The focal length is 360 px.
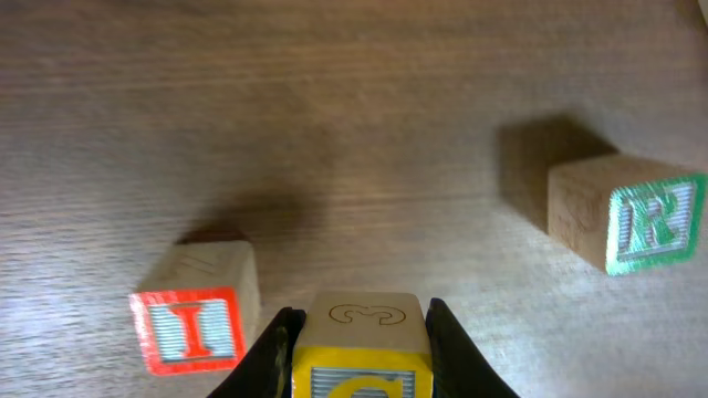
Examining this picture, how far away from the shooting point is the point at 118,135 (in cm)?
11.6

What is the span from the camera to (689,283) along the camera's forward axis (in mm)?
158

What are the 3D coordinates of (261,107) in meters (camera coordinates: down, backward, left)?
(-0.030, -0.118, 0.030)

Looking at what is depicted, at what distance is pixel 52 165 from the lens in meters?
0.117

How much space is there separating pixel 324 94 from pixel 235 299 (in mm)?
70

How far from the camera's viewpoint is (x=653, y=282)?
0.512 ft

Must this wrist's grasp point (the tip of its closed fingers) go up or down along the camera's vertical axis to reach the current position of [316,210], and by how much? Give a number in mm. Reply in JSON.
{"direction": "up", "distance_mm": 30}

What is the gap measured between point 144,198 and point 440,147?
0.344ft

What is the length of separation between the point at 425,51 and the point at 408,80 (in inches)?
0.41

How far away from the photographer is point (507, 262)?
146 millimetres

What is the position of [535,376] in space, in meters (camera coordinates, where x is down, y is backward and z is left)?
(0.083, -0.167, -0.085)

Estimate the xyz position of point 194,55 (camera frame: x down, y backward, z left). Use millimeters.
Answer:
(-45, -111, 50)

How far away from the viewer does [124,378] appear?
14.7cm

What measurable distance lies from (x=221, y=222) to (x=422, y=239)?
0.075 m

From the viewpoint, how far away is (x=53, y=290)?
0.430ft

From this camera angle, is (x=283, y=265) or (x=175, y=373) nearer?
(x=175, y=373)

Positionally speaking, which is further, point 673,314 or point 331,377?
point 673,314

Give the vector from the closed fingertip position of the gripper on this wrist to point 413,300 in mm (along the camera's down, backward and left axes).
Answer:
(-7, -2, -17)

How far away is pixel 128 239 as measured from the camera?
5.03 inches

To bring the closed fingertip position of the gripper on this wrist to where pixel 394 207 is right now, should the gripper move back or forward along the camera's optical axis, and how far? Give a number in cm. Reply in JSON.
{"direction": "forward", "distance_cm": 3.8}

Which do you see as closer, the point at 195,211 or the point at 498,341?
the point at 195,211

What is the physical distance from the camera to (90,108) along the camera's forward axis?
0.370ft

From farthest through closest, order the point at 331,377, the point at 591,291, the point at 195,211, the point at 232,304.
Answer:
1. the point at 591,291
2. the point at 195,211
3. the point at 232,304
4. the point at 331,377

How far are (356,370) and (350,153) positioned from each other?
0.072m

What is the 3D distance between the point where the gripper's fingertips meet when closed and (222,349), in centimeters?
4.4

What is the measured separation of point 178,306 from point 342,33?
97 mm

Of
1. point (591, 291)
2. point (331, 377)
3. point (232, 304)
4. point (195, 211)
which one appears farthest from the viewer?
point (591, 291)
